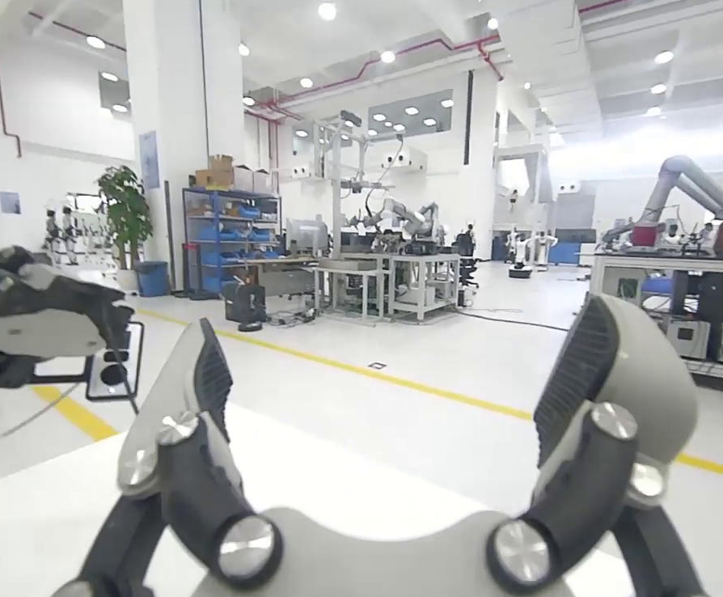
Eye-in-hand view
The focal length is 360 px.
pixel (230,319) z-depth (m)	4.13
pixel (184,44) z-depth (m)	4.69
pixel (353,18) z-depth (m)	5.28
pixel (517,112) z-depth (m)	6.23
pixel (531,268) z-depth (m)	6.43
